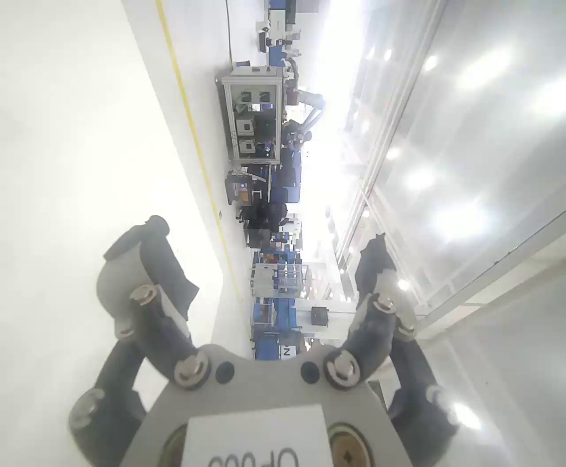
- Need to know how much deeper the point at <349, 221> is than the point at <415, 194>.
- 8.1 ft
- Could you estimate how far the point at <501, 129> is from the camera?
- 8.4 ft
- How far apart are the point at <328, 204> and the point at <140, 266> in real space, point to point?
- 24.2 ft
